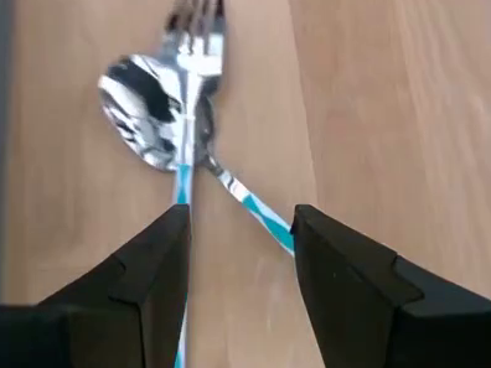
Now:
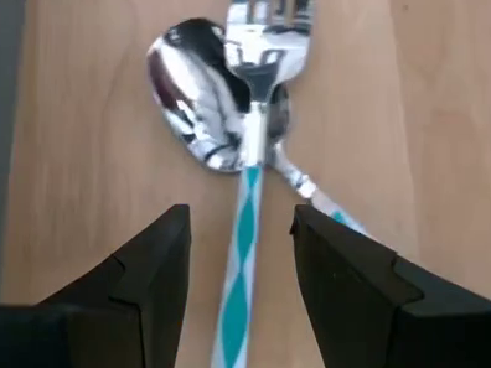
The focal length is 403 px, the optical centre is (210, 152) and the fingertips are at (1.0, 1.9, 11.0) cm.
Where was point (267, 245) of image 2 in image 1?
[202, 230]
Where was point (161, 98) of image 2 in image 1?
[113, 115]
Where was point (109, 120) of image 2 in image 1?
[79, 135]
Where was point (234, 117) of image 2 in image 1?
[165, 126]
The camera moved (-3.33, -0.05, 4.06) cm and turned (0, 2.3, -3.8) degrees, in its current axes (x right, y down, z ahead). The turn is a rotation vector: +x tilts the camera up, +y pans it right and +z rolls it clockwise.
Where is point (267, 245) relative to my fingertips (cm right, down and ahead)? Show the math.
Same point in image 1: (202, 230)
Lens distortion: small
With the camera's turn undone = (202, 230) rotated by (0, -2.3, 3.8) degrees = (181, 229)
Shift in x = 181 - 267 = -86 px
Pixels from centre = 181 - 210 = -29 px
Depth = (focal length * move right - pixels from centre * move ahead) / shift = (403 * (-3.33) - (-29) * 4.06) / (-86) = (-1341.99 - (-117.74)) / (-86) = -1224.25 / (-86) = 14.2 cm
Right of the camera = (x - centre x) * depth / focal length = (267 - 210) * 14.2 / 403 = 2.0 cm
Down from the camera = (y - centre y) * depth / focal length = (245 - 152) * 14.2 / 403 = 3.3 cm
From the fingertips = (right, down, depth) - fingertips = (2.0, 3.3, 14.2) - (1.0, 1.9, 11.0) = (1.0, 1.4, 3.2) cm
Between the fingers? no
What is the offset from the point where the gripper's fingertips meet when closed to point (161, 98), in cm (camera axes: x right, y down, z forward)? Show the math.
Same point in image 1: (113, 115)
Lens distortion: small
With the camera's turn undone = (113, 115) rotated by (0, -2.3, 3.8) degrees = (98, 108)
Shift in x = 98 - 161 = -63 px
Pixels from centre = 98 - 210 = -112 px
Depth = (focal length * move right - pixels from centre * move ahead) / shift = (403 * (-3.33) - (-112) * 4.06) / (-63) = (-1341.99 - (-454.72)) / (-63) = -887.27 / (-63) = 14.1 cm
Right of the camera = (x - centre x) * depth / focal length = (161 - 210) * 14.1 / 403 = -1.7 cm
Down from the camera = (y - centre y) * depth / focal length = (98 - 152) * 14.1 / 403 = -1.9 cm
From the fingertips = (right, down, depth) - fingertips = (-1.7, -1.9, 14.1) - (1.0, 1.9, 11.0) = (-2.7, -3.8, 3.1) cm
Between the fingers? no
